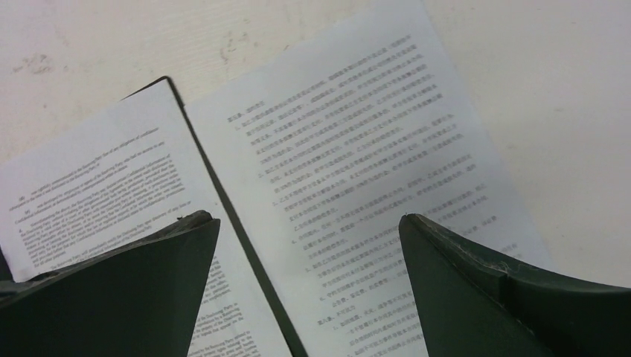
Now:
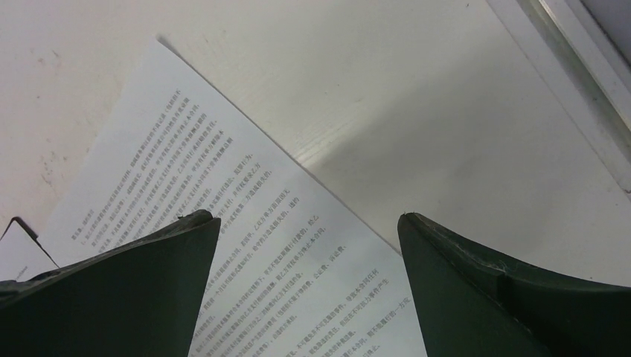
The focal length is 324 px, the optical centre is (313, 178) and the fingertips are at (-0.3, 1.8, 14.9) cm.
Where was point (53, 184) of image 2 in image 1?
[229, 62]
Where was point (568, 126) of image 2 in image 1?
out of view
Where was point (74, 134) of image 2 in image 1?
[278, 26]
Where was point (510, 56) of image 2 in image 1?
out of view
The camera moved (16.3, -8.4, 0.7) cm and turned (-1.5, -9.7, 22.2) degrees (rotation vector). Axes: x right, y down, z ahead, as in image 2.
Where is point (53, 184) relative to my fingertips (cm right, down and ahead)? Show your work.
Match in image 1: (229, 62)
Lens distortion: small
Corrected for the turn = (229, 62) rotated by (1.5, 9.7, -22.2) degrees = (246, 86)
Shift in x = 246 - 53 = 193 px
Pixels from centre = 246 - 313 = -67 px
Depth = (focal length * move right - pixels from centre * move ahead) / shift = (324 * 16.3 - (-67) * 0.7) / 193 = (5281.2 - (-46.9)) / 193 = 5328.1 / 193 = 27.6 cm
Right of the camera ≈ -22.5 cm
Down from the camera ≈ 0.6 cm
From the fingertips = (right, down, depth) - fingertips = (-22.5, 0.6, 27.6) - (-0.3, 1.8, 14.9) = (-22.2, -1.2, 12.7) cm
Is that point where the fingertips would close? no
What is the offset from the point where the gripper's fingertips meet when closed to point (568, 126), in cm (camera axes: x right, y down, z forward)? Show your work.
Match in image 1: out of view, so can't triangulate
Depth by eye ≈ 17.4 cm
Right of the camera ≈ 13.9 cm
Down from the camera ≈ -2.8 cm
From the fingertips = (right, down, depth) - fingertips = (13.9, -2.8, 17.4) - (-0.3, 1.8, 14.9) = (14.2, -4.6, 2.5) cm
Is that point where the fingertips would close? no
